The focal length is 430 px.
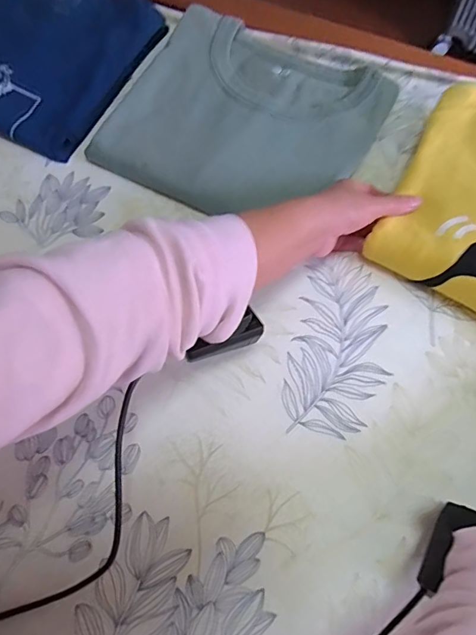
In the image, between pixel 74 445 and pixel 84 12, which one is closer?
pixel 74 445

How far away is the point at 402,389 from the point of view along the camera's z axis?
0.398m

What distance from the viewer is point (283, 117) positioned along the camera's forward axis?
51.3cm

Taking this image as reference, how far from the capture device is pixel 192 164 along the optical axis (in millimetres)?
478

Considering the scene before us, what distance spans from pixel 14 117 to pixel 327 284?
427 millimetres

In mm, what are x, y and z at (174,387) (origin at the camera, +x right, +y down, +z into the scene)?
(-59, 66, 399)

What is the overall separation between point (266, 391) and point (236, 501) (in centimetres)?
9.8

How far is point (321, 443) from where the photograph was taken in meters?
0.379

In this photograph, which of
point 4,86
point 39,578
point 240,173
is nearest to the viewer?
point 39,578

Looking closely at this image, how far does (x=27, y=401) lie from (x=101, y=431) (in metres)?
0.185

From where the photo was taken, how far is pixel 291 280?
1.452 feet

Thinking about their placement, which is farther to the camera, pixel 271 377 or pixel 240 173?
pixel 240 173

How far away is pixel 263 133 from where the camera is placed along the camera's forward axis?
50.0cm

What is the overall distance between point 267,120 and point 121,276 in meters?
0.349

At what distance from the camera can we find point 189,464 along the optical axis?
37.3cm

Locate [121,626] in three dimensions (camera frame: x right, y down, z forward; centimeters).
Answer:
(-9.2, 24.3, 32.9)

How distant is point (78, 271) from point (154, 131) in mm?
319

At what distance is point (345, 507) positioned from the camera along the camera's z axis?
0.357 metres

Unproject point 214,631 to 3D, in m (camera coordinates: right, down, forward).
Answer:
(-0.019, 0.245, 0.326)

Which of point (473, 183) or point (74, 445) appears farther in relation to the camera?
point (473, 183)

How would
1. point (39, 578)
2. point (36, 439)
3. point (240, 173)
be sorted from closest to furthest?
point (39, 578), point (36, 439), point (240, 173)

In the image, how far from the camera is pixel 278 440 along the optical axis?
37.9cm

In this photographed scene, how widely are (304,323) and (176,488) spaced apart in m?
0.193
